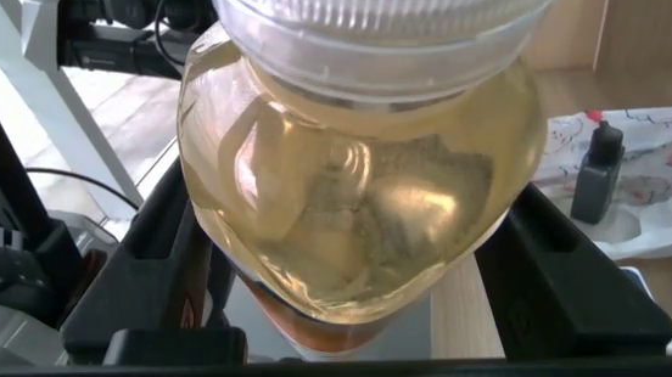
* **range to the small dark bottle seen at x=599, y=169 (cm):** 48.6
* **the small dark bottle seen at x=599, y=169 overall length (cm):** 12.9
